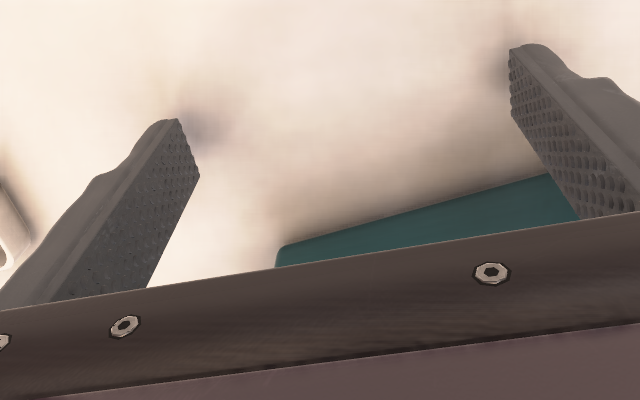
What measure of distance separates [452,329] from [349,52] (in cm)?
13.9

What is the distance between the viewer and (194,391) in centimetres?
6.1

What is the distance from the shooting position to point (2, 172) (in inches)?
8.54

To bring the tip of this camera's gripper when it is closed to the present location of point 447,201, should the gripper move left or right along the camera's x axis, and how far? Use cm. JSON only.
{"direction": "right", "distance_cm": 4.2}

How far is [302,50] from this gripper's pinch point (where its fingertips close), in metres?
0.027

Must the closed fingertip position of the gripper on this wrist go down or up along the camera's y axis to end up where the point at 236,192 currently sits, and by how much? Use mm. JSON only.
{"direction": "down", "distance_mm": 25}

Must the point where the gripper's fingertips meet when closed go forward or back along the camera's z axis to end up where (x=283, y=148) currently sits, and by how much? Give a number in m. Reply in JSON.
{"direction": "forward", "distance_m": 0.021}

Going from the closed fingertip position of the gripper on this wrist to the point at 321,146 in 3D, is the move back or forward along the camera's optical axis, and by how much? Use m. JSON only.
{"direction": "forward", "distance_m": 0.020}

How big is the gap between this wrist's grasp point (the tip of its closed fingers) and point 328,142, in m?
0.020

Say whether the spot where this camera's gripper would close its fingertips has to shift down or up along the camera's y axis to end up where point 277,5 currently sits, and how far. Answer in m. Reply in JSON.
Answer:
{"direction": "up", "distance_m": 0.036}

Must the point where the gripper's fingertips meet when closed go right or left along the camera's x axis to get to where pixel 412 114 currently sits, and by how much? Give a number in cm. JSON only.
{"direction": "right", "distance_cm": 2.6}

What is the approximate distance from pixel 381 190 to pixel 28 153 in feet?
0.459

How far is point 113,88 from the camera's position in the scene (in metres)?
0.196

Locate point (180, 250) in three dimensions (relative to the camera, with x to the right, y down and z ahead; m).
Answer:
(-0.060, 0.022, 0.233)

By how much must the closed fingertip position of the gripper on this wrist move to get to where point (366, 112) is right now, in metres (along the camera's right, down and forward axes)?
(0.009, -0.004, 0.012)

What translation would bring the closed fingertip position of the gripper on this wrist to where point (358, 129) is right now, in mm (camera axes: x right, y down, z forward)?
(7, 2, 15)

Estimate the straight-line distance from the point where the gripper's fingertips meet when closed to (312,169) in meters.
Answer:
0.032

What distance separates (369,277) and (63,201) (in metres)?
0.188

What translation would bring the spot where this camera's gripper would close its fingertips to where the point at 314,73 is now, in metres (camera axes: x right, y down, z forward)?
(-0.010, -0.016, 0.005)

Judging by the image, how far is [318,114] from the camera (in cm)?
19.7
